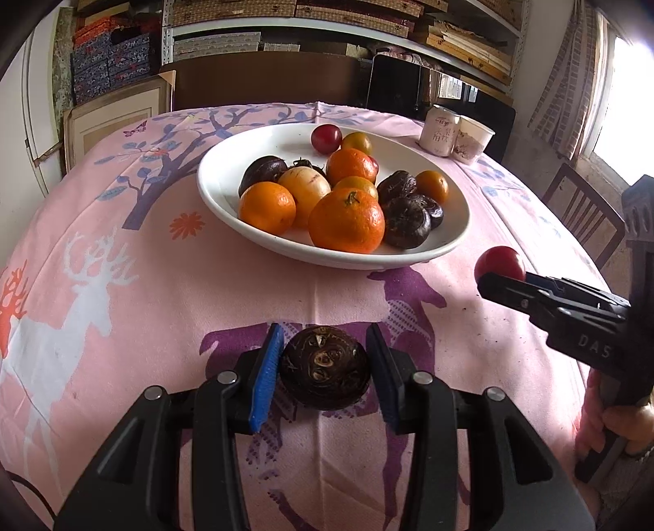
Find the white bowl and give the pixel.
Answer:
[229,204]

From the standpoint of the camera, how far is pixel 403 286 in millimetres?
174

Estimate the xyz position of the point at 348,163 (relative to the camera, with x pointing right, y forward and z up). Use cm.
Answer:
(2.0, 19.0, 8.5)

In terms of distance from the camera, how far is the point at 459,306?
0.168 meters

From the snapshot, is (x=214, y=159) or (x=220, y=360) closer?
(x=220, y=360)

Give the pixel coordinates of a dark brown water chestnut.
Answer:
(325,373)

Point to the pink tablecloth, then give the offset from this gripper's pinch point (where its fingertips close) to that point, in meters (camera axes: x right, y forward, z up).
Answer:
[143, 294], offset (-0.121, 0.007, 0.017)

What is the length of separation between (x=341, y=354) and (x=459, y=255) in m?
0.167

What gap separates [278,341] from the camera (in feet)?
0.356

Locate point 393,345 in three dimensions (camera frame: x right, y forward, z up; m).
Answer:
(0.041, 0.142, -0.046)

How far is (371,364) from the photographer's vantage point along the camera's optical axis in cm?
10.0

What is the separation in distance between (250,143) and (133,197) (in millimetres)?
144

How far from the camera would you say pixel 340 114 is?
1.480 feet

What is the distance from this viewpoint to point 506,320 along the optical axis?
0.537 feet

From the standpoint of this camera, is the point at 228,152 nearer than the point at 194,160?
Yes

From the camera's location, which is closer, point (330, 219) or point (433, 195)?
point (330, 219)

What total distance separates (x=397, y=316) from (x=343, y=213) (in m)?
0.075

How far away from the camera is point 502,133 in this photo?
3.408 feet

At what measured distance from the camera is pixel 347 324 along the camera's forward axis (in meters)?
0.148

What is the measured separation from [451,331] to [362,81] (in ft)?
3.798

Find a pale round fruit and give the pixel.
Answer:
[304, 188]
